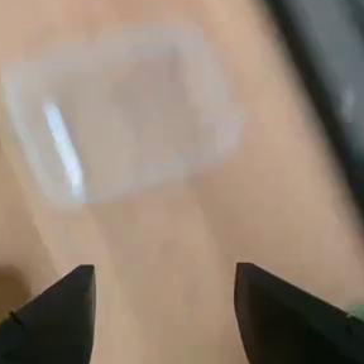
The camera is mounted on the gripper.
For the tupperware located at x=123, y=111, the width is 20.5 cm.
